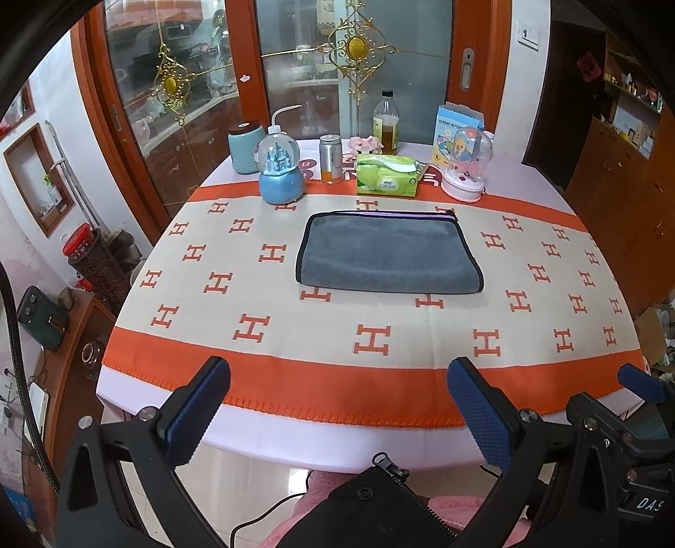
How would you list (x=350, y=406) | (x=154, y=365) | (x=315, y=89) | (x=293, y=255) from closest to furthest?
1. (x=350, y=406)
2. (x=154, y=365)
3. (x=293, y=255)
4. (x=315, y=89)

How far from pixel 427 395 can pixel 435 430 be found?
0.05 m

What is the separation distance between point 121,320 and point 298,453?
0.41 metres

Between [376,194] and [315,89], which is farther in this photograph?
[315,89]

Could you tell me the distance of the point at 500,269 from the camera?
1.368ft

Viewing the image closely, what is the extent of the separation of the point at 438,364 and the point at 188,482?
3.823ft

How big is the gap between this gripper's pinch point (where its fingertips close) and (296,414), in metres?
0.21

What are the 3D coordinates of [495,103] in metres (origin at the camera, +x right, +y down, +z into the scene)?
(0.535, -0.613, 0.585)

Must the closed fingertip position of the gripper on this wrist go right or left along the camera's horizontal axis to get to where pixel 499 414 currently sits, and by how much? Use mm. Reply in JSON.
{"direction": "right", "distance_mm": 56}

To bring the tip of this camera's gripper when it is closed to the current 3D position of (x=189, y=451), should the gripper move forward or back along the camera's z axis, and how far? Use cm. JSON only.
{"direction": "back", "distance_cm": 6.3}

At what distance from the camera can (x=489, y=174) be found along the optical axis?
2.105ft

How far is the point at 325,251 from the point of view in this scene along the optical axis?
0.43m

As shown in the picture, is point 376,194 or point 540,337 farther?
point 376,194

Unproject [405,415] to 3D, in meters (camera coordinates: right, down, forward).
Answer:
(0.086, 0.160, 0.282)

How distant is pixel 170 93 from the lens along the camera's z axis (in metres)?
0.64

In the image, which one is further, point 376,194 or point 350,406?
point 376,194

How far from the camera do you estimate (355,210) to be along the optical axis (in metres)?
0.52

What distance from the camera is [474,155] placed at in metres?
0.46

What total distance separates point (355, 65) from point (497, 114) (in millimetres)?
503

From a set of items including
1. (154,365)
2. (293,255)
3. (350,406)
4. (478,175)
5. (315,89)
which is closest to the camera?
(350,406)

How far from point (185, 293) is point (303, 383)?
0.893ft

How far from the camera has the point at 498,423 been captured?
6.6cm

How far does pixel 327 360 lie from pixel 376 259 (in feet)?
0.60

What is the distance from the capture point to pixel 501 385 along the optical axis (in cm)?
29.2

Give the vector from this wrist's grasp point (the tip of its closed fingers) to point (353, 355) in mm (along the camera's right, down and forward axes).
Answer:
(24, 58, 206)

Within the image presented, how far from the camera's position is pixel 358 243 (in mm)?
447

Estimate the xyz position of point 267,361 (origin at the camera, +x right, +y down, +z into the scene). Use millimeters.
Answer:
(-93, 104, 333)
